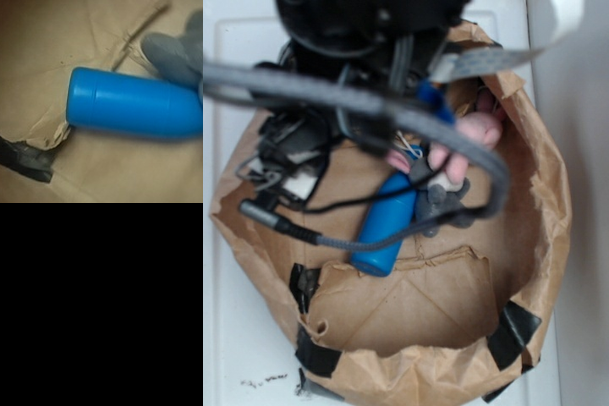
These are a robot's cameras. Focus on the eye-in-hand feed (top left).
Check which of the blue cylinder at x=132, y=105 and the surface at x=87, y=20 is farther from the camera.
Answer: surface at x=87, y=20
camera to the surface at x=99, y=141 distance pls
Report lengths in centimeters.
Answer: 25.1
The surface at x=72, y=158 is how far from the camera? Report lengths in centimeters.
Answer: 25.2
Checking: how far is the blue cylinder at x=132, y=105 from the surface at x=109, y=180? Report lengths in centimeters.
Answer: 6.8
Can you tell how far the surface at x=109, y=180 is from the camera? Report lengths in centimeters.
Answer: 24.6
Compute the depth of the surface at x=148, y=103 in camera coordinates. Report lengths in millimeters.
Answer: 208
